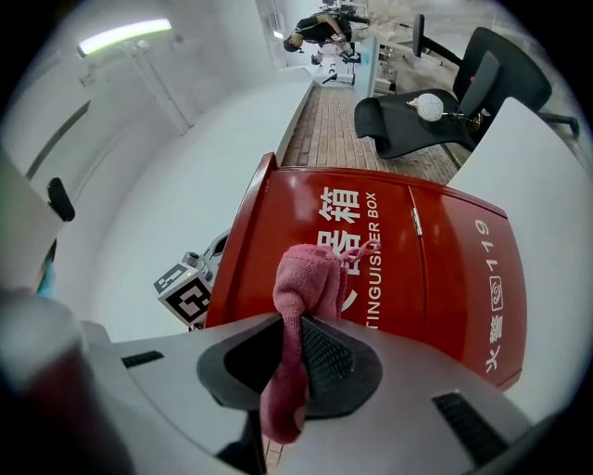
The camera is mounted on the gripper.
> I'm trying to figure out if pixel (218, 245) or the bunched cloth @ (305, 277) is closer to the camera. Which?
The bunched cloth @ (305, 277).
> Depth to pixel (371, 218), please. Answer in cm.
Approximately 14.2 centimetres.
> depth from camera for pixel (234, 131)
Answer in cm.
Approximately 84.8 centimetres.
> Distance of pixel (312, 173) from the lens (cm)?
Approximately 17.6 centimetres.
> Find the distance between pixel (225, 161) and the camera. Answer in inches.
Approximately 26.8 inches.
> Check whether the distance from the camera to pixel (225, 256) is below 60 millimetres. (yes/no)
No.
